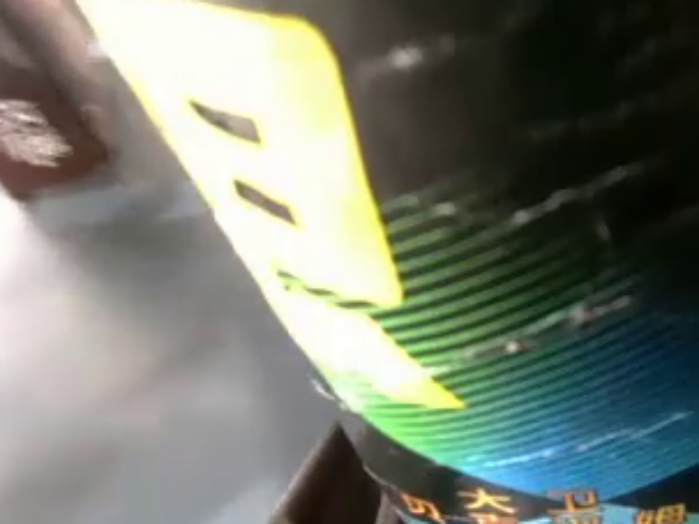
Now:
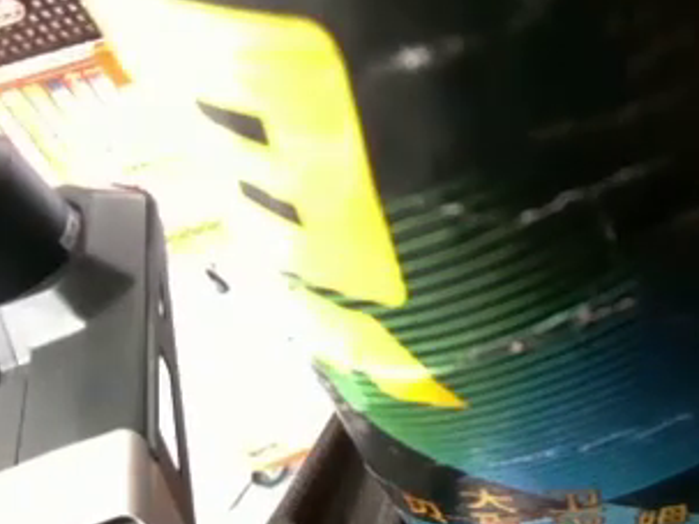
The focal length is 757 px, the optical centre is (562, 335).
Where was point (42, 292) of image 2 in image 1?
out of view
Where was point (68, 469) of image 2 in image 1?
out of view
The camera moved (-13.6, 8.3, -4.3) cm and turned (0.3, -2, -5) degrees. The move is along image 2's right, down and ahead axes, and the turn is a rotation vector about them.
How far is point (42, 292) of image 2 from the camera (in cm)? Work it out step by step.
Same point in image 1: out of view, so can't triangulate
Depth by eye ~ 40.6 cm
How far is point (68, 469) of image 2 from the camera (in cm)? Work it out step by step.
Same point in image 1: out of view, so can't triangulate
Depth by eye ~ 33.8 cm
